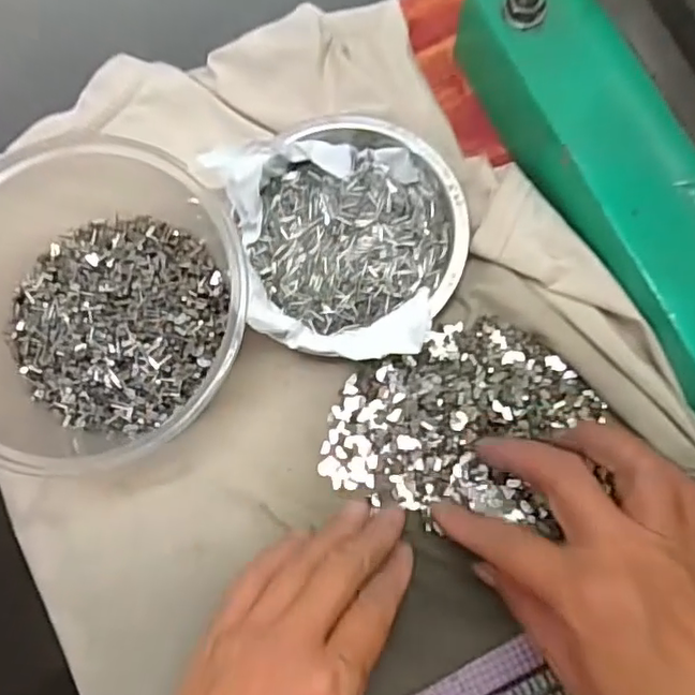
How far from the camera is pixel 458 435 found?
1.010 ft

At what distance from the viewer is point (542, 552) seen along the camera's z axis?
0.250 m

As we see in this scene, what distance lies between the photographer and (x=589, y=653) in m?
0.234

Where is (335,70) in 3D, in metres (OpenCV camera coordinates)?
(-0.007, -0.153, 0.354)

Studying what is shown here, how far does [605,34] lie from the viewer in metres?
0.299

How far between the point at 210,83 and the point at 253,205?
0.094 metres

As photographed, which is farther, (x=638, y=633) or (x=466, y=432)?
(x=466, y=432)

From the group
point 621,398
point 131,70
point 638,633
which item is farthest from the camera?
point 131,70

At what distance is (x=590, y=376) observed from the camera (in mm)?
309

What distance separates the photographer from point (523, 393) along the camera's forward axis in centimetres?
30.7

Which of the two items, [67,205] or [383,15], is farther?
[383,15]

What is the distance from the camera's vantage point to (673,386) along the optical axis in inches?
11.48

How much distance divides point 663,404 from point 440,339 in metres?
0.106

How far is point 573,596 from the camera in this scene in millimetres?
239

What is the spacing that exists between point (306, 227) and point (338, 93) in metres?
0.080

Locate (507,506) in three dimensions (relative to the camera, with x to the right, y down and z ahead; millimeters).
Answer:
(76, 75, 304)

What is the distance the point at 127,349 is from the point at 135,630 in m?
0.135

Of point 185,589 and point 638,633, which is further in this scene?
point 185,589

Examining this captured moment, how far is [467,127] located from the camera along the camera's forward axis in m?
0.362

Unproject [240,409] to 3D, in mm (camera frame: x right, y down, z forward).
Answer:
(-54, 31, 325)

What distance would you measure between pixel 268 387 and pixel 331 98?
16.4cm

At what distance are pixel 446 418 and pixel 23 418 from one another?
8.01 inches

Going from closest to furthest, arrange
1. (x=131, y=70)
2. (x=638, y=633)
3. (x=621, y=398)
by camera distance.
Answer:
1. (x=638, y=633)
2. (x=621, y=398)
3. (x=131, y=70)
